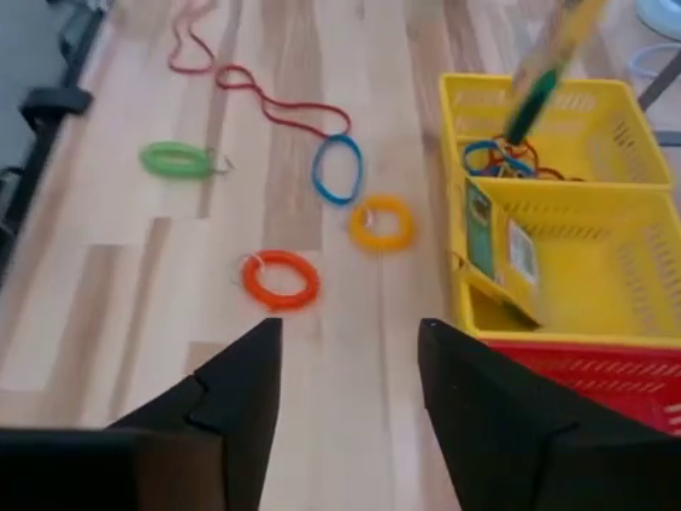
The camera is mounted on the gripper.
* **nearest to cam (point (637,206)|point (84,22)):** Point (637,206)
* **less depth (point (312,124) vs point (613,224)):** Point (613,224)
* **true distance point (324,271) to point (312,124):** 6 in
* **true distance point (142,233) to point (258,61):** 9 in
